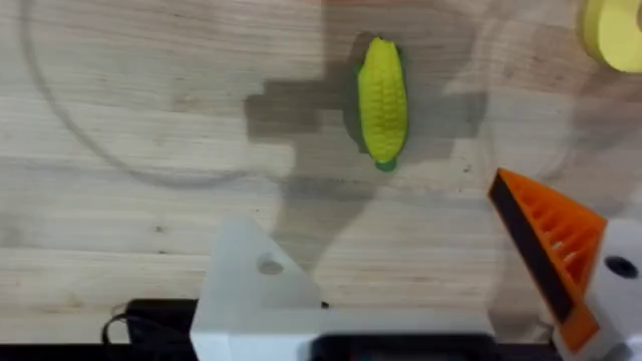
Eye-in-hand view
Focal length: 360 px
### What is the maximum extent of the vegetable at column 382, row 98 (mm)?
around 91 mm

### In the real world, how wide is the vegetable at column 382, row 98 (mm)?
That'd be about 32 mm.

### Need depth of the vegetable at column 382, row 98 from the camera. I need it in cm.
23.8 cm from the camera.

